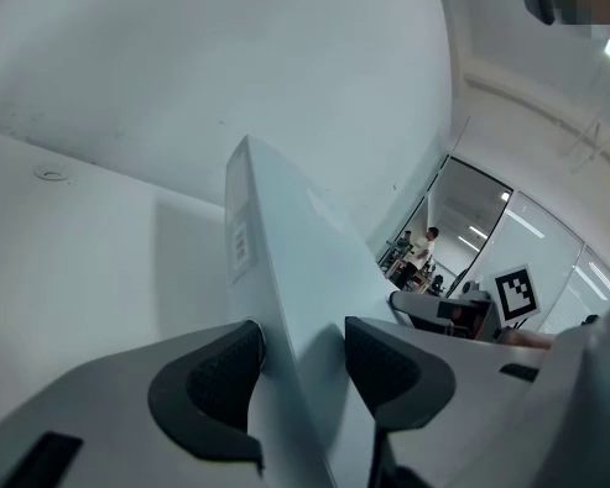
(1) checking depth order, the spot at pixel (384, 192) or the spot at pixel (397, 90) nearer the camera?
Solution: From the camera's viewpoint, the closer of the spot at pixel (384, 192) and the spot at pixel (397, 90) is the spot at pixel (397, 90).
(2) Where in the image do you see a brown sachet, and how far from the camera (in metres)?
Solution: I can't tell, because I don't see any brown sachet.
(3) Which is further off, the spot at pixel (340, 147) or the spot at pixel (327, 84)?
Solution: Measured from the camera, the farther of the spot at pixel (340, 147) and the spot at pixel (327, 84) is the spot at pixel (340, 147).
